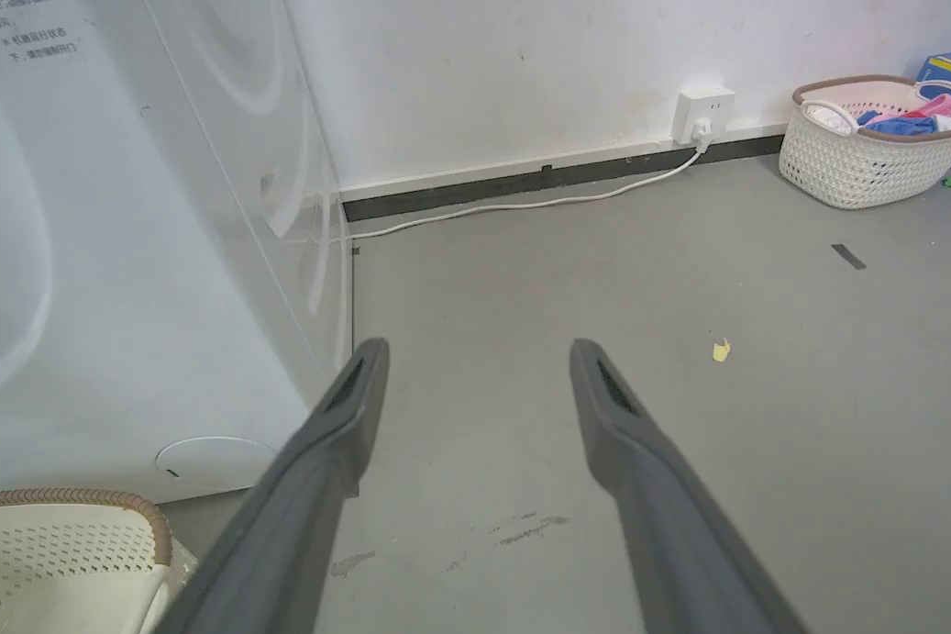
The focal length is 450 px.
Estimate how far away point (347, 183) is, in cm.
83.2
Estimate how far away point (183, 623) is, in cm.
5.2
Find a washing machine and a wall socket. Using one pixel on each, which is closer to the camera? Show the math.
Washing machine: pixel (117, 299), depth: about 28.1 cm
Wall socket: pixel (704, 102), depth: about 79.6 cm
Compare the depths: 28.1 < 79.6
Answer: washing machine
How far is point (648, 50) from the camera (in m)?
0.745
